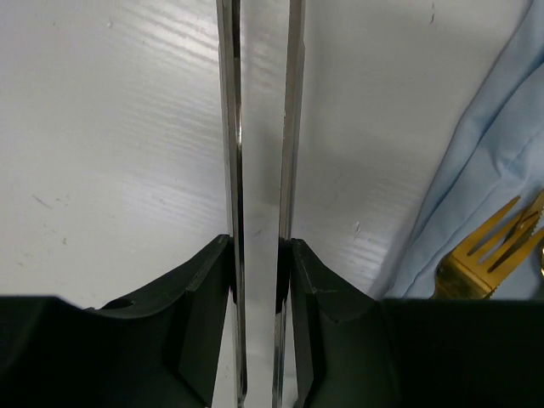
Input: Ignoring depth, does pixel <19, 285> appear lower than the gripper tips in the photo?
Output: Yes.
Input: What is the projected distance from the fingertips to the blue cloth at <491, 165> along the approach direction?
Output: I'd say 22 mm.
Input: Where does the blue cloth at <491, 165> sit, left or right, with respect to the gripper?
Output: I'm going with right.
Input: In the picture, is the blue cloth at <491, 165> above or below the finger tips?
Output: The blue cloth at <491, 165> appears above the finger tips in the picture.
